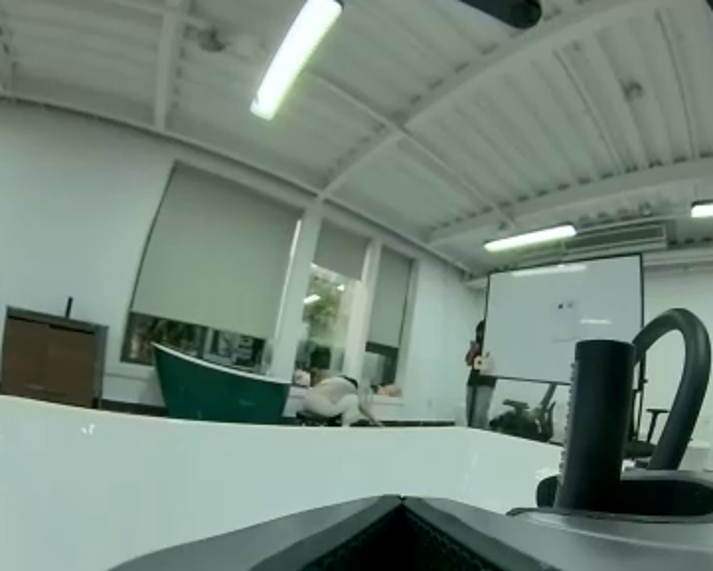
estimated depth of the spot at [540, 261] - 376 cm
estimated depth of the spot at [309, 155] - 321 cm
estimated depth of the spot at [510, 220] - 311 cm
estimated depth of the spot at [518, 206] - 311 cm
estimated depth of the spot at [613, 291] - 150 cm
